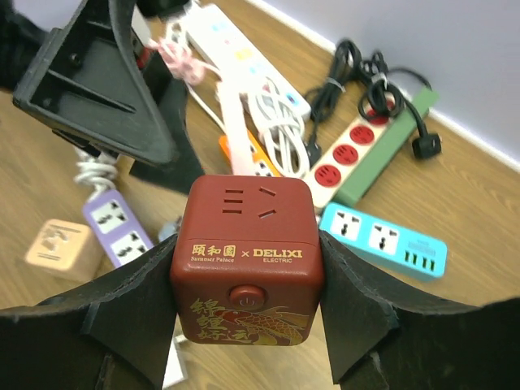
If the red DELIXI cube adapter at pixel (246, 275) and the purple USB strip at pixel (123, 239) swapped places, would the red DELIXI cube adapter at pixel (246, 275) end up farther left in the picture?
yes
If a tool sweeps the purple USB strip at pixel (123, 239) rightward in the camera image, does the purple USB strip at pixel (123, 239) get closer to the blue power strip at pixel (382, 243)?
yes
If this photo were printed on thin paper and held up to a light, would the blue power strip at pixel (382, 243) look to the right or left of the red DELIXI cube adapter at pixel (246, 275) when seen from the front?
right
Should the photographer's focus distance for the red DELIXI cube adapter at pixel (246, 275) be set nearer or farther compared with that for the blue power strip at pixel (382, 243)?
nearer
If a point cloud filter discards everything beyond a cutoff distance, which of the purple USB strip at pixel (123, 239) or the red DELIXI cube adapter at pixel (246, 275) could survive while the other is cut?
the red DELIXI cube adapter
